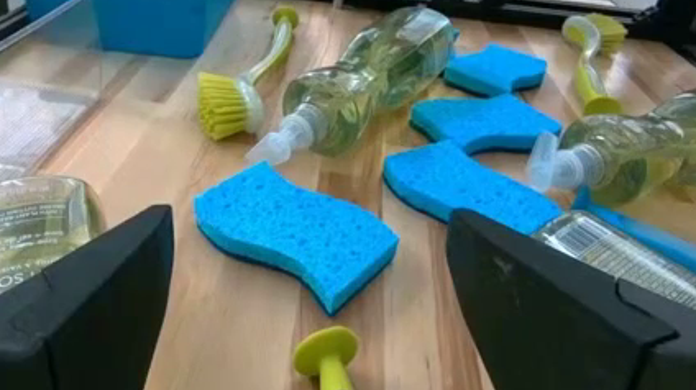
> Which side of the sponge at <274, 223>, right or left in the camera view, faces away from the soap bottle at <30, 218>?
A: left B: right
B
> An instruction says 'move ___ from the sponge to reach the soap bottle at <30, 218>' in the camera's view. Which word would make it wrong, left or right?
A: right B: left
A
